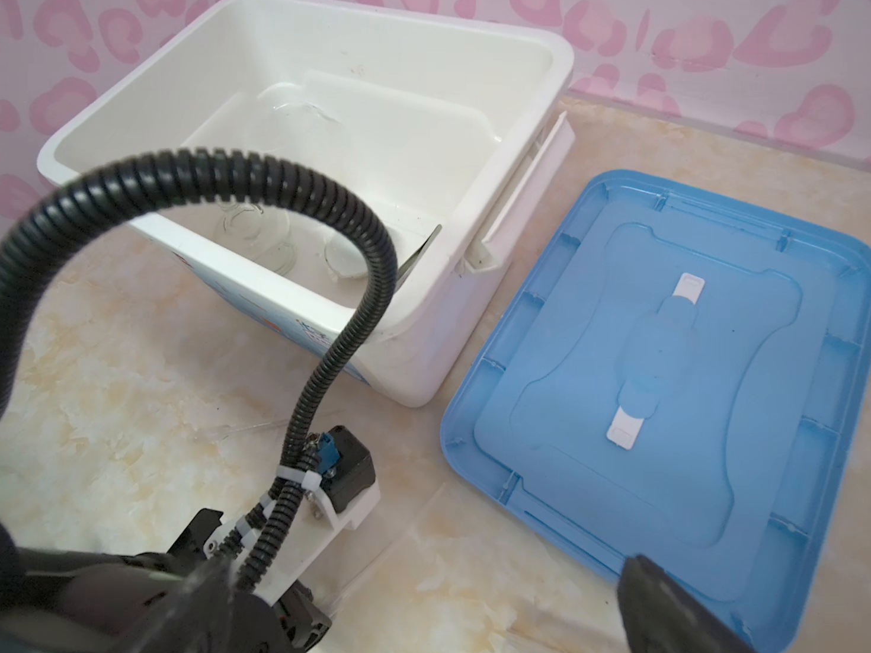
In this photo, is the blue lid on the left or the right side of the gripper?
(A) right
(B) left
(A)
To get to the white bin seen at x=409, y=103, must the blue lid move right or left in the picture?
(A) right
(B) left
(B)
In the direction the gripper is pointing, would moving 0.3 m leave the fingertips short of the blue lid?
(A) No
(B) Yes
(A)
